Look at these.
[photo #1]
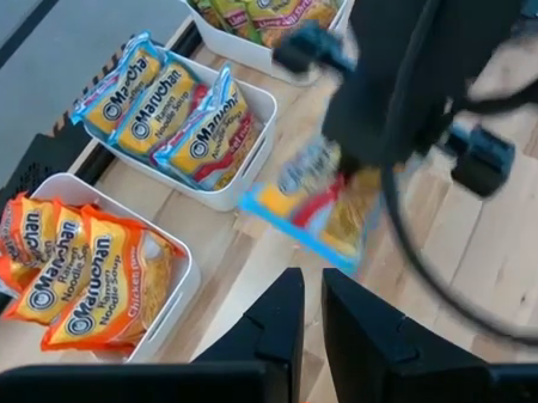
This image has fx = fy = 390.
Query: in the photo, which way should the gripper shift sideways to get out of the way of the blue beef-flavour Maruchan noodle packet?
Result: Right.
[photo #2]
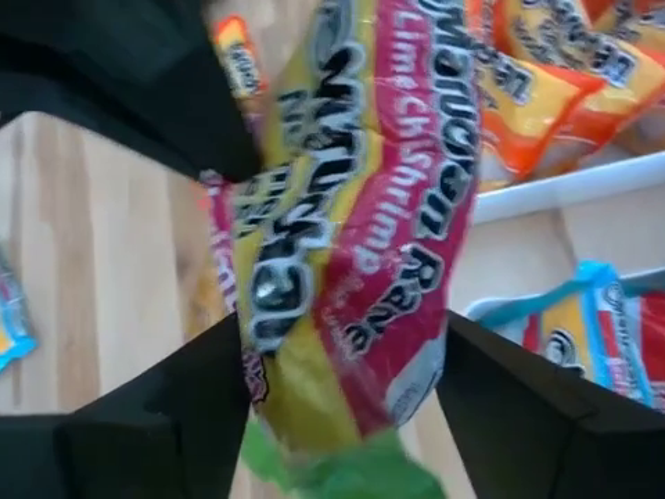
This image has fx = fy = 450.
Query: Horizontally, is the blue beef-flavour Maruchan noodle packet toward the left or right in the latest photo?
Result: Right.
